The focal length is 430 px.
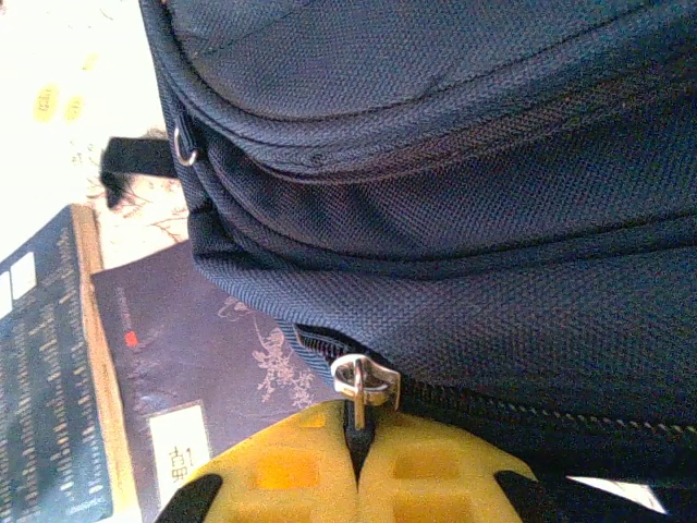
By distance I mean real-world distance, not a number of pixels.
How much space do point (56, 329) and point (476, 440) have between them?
0.272 m

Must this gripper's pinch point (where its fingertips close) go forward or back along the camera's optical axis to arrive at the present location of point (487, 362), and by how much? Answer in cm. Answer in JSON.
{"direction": "back", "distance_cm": 1.8}

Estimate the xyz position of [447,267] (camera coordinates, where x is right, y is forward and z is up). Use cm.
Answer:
(1.9, 8.6, -0.1)

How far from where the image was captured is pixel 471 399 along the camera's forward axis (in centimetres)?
8.0

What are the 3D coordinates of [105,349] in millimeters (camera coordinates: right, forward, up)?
(-136, 232, -48)

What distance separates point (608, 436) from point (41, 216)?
36.0cm

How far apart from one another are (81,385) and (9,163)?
21.8 cm

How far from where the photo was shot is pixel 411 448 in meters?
0.070

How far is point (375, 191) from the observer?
3.66 inches

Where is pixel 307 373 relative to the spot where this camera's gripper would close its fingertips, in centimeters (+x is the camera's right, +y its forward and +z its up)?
(-2.0, 8.6, -1.2)

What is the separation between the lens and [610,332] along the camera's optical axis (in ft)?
0.225

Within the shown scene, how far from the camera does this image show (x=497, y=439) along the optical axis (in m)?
0.082

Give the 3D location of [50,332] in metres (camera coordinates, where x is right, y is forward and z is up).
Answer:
(-0.184, 0.257, -0.044)

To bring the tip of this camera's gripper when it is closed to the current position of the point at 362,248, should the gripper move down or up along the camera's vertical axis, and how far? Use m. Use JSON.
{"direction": "up", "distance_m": 0.038}

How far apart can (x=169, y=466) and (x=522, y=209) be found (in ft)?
0.652

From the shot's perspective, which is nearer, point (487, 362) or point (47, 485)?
point (487, 362)

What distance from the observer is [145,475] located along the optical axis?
20.5 cm

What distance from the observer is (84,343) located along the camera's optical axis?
0.240 meters

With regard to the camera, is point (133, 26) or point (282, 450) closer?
point (282, 450)

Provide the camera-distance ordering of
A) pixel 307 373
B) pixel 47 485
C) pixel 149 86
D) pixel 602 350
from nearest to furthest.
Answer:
pixel 602 350
pixel 307 373
pixel 47 485
pixel 149 86

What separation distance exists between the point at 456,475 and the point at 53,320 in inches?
10.90

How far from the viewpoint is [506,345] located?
73 millimetres

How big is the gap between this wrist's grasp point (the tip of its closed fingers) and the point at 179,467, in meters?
0.144

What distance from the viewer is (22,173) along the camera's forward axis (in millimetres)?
327

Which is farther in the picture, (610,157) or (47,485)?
(47,485)

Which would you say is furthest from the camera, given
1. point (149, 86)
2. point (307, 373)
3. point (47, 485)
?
point (149, 86)

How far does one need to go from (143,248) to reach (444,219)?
21.8 centimetres
